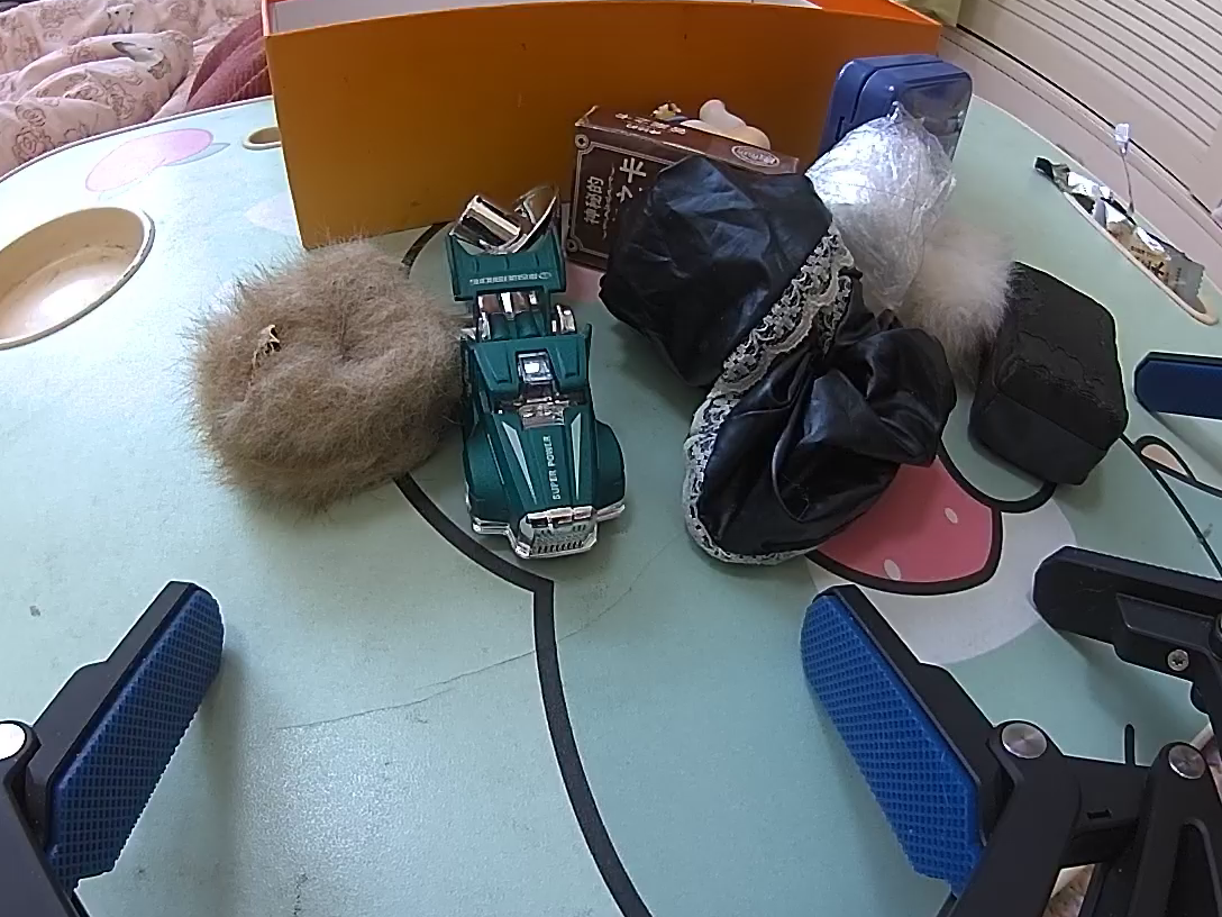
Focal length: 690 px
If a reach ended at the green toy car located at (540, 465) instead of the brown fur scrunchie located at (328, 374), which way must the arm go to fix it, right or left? left
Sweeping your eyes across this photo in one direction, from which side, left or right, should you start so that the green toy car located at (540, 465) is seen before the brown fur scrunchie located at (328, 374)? right
